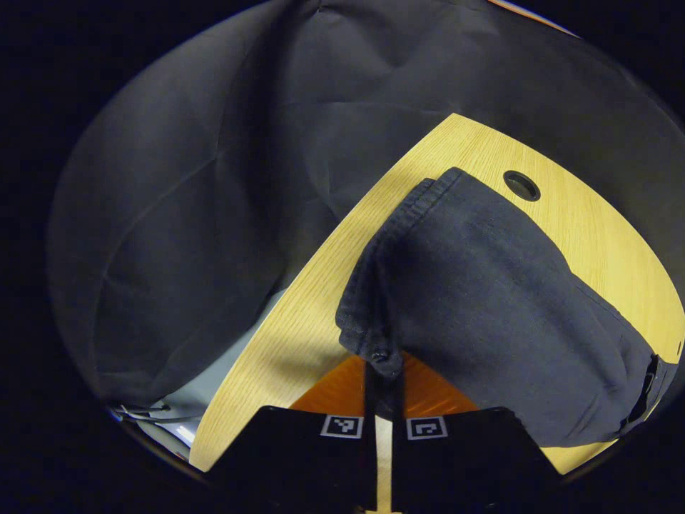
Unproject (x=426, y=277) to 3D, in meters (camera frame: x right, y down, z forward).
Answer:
(0.062, 0.017, 0.162)

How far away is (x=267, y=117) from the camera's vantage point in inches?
14.54

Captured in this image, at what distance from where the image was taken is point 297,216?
65.0 cm

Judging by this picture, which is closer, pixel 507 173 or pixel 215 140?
pixel 507 173

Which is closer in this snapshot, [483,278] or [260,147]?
[483,278]

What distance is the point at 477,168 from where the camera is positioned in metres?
0.222

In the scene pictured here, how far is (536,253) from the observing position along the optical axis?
0.505ft

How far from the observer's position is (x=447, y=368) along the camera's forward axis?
0.130 meters

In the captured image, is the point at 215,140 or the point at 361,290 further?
the point at 215,140

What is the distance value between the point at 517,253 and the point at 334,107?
1.485 ft

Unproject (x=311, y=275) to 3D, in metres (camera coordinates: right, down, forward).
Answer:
(-0.024, 0.016, 0.175)

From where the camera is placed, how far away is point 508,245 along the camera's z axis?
16.1cm

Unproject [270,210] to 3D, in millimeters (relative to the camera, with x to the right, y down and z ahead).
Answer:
(-193, -136, 574)

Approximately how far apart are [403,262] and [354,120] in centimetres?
40.4

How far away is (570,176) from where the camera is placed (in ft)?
0.700

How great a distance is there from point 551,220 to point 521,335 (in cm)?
17.4

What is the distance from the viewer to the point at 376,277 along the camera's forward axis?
16.5 centimetres

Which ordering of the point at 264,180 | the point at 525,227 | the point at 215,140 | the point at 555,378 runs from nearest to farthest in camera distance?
the point at 555,378
the point at 525,227
the point at 215,140
the point at 264,180

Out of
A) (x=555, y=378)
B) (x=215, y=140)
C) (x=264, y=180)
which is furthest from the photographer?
(x=264, y=180)

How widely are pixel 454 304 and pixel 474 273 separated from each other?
34 millimetres

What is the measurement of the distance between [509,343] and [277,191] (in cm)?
57.5

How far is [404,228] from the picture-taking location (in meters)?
0.181

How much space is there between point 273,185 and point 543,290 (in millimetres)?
566
